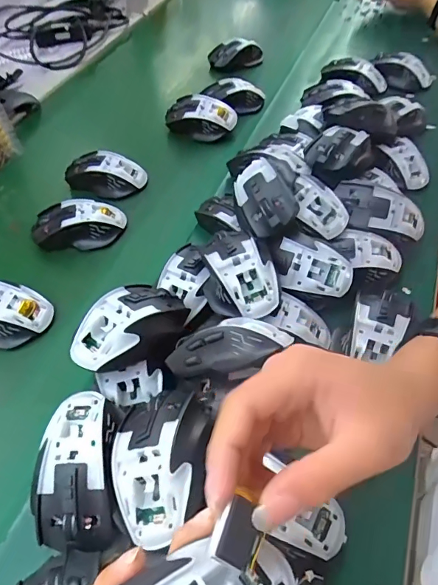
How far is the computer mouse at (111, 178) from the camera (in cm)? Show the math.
Edge pixels: (69, 164), (145, 187)
Real span ≈ 11.4 cm
Span in pixels = sqrt((145 - 69)^2 + (187 - 164)^2) = 79 px
Focal length ≈ 430 px
Distance = focal length * real span / span in pixels = 430 * 11.4 / 79 = 62.1 cm
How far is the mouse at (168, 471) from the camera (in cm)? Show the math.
Edge pixels: (167, 391), (149, 551)
Real span ≈ 12.1 cm
Span in pixels = sqrt((167 - 149)^2 + (551 - 391)^2) = 161 px
Distance = focal length * real span / span in pixels = 430 * 12.1 / 161 = 32.3 cm
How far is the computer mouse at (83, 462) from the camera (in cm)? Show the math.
Edge pixels: (83, 391), (87, 551)
Real span ≈ 12.8 cm
Span in pixels = sqrt((87 - 83)^2 + (551 - 391)^2) = 160 px
Distance = focal length * real span / span in pixels = 430 * 12.8 / 160 = 34.4 cm
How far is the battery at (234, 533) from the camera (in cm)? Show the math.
Edge pixels: (249, 500), (224, 563)
Real span ≈ 2.9 cm
Span in pixels = sqrt((249 - 224)^2 + (563 - 500)^2) = 68 px
Distance = focal length * real span / span in pixels = 430 * 2.9 / 68 = 18.3 cm
